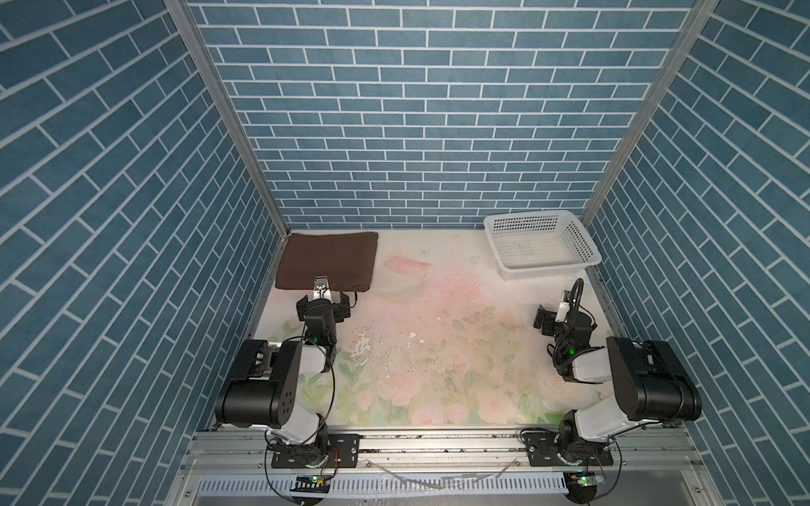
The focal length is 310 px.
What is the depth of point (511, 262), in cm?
113.1
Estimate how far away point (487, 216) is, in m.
1.140
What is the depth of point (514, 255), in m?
1.152
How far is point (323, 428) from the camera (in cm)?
67.9
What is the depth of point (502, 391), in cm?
85.1
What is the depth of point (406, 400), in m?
0.830
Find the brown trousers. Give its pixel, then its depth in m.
(348, 261), 1.119 m
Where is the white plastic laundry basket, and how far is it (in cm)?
(523, 244), 118.8 cm
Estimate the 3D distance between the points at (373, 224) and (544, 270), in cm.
67.2
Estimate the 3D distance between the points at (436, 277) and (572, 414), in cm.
57.4
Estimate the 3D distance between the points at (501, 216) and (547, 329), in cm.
44.0
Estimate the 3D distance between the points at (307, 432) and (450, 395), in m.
0.379
